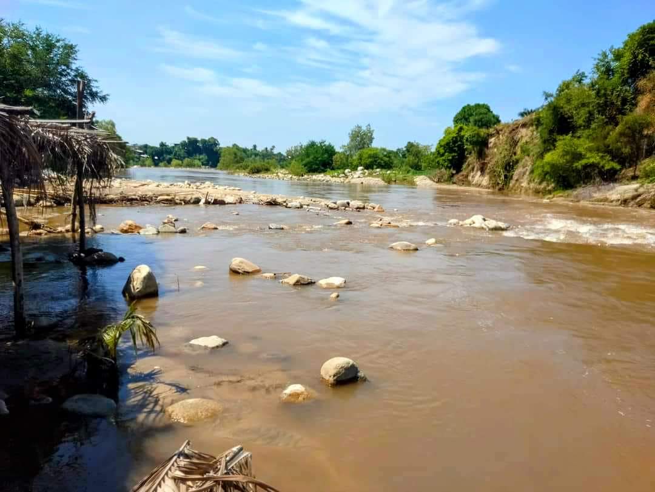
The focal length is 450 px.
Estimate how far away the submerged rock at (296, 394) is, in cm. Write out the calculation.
Edges: (280, 394), (311, 392)
Physical size ≈ 29.4 cm
Size in pixels = √((311 - 280)² + (394 - 392)²) = 31 px
Distance from the camera = focal length × physical size / size in pixels = 450 × 29.4 / 31 = 426.8 cm
